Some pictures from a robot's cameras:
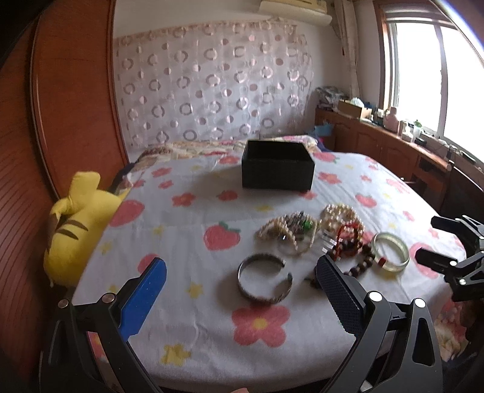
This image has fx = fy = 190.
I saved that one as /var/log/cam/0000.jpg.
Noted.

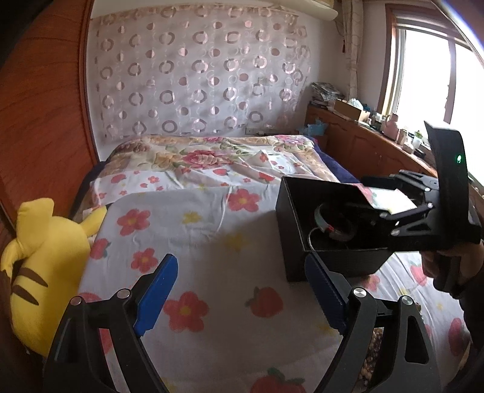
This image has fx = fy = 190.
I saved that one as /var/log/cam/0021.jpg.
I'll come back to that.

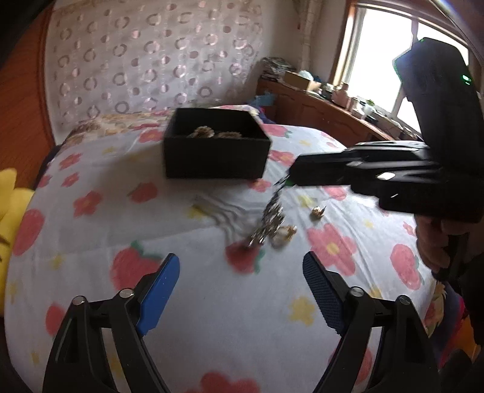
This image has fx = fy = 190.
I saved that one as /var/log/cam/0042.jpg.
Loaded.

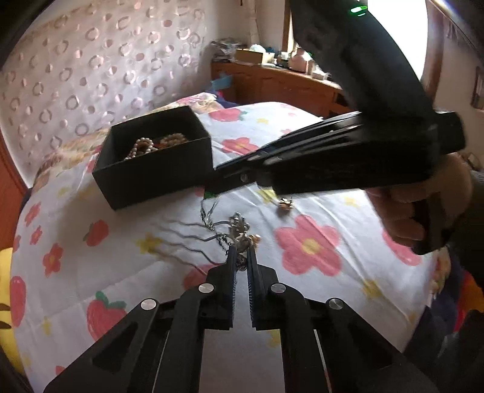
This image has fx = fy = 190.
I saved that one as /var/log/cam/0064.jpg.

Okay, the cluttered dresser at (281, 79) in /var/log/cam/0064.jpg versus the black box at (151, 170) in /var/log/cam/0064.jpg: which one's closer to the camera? In the comparison between the cluttered dresser at (281, 79) in /var/log/cam/0064.jpg and the black box at (151, 170) in /var/log/cam/0064.jpg, the closer to the camera is the black box.
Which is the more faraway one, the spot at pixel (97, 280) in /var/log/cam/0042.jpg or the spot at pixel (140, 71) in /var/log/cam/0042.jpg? In terms of distance to the camera, between the spot at pixel (97, 280) in /var/log/cam/0042.jpg and the spot at pixel (140, 71) in /var/log/cam/0042.jpg the larger belongs to the spot at pixel (140, 71) in /var/log/cam/0042.jpg.
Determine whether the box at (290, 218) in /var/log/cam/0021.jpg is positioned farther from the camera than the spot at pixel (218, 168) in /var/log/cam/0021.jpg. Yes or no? No
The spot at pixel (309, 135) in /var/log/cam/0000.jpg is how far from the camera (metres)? Relative to the camera, the spot at pixel (309, 135) in /var/log/cam/0000.jpg sits at a depth of 1.85m.
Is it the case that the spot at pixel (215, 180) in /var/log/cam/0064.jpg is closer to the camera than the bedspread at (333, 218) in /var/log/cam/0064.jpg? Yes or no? Yes
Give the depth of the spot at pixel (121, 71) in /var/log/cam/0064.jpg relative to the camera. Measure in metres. Measured from the camera, the spot at pixel (121, 71) in /var/log/cam/0064.jpg is 1.16m away.
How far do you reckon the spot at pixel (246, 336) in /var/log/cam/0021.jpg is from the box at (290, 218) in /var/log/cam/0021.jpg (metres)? The segment joining the spot at pixel (246, 336) in /var/log/cam/0021.jpg and the box at (290, 218) in /var/log/cam/0021.jpg has a length of 0.13m.
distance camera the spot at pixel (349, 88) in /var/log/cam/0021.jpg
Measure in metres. The z-distance from the camera to the spot at pixel (349, 88) in /var/log/cam/0021.jpg is 1.51m.
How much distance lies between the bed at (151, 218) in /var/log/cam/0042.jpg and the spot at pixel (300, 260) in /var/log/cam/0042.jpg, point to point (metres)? Straight-line distance, the bed at (151, 218) in /var/log/cam/0042.jpg to the spot at pixel (300, 260) in /var/log/cam/0042.jpg: 0.15m.
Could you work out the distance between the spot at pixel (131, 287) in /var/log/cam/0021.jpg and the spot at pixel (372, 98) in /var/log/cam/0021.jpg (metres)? Measured in 3D, the distance from the spot at pixel (131, 287) in /var/log/cam/0021.jpg to the spot at pixel (372, 98) in /var/log/cam/0021.jpg is 2.32m.
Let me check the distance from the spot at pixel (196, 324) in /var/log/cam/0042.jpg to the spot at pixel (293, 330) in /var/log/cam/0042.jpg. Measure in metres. A string stretched from the spot at pixel (196, 324) in /var/log/cam/0042.jpg to the spot at pixel (293, 330) in /var/log/cam/0042.jpg would measure 0.07m.
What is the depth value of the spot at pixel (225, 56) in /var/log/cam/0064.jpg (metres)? The picture puts the spot at pixel (225, 56) in /var/log/cam/0064.jpg at a depth of 1.57m.
